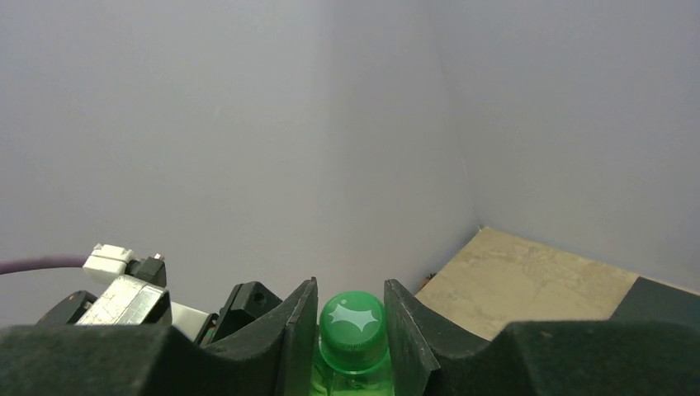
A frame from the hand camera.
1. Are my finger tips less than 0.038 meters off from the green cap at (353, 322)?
Yes
